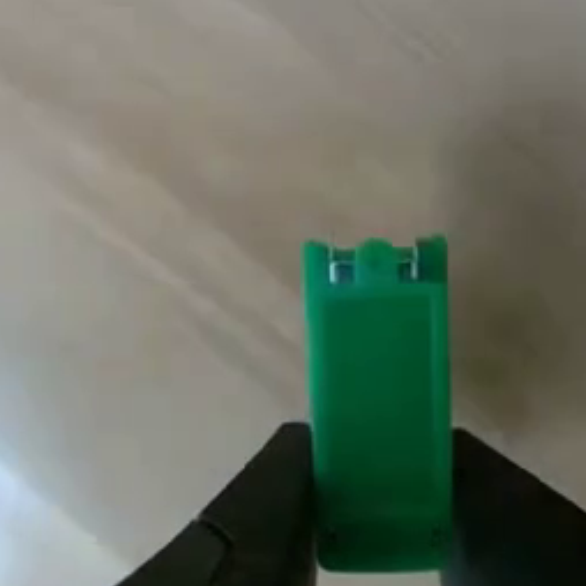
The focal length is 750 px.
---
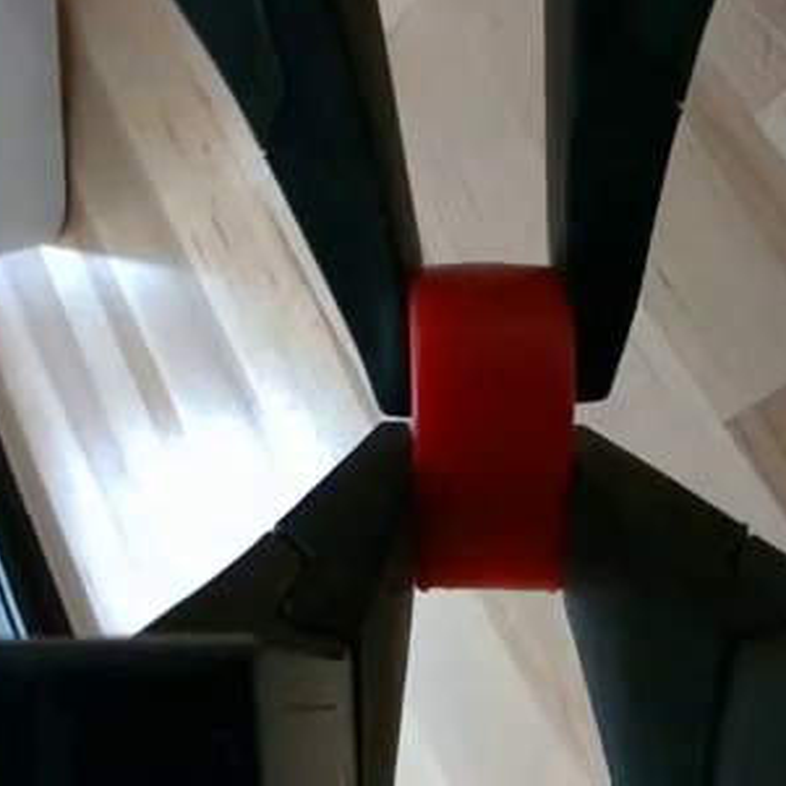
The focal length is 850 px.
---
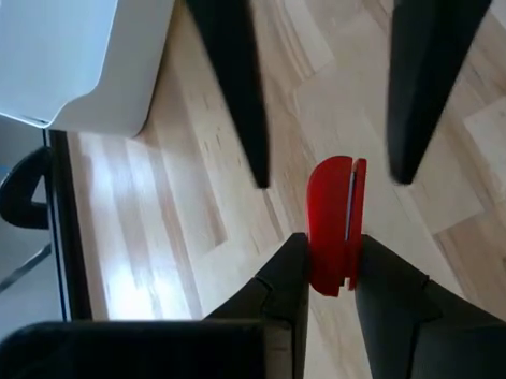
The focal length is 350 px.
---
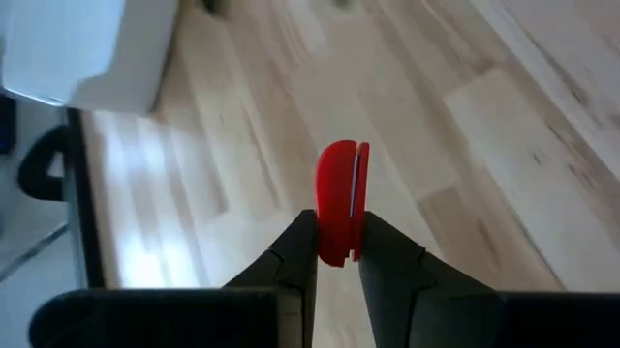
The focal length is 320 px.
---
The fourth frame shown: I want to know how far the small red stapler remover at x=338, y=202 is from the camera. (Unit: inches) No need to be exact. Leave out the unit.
4
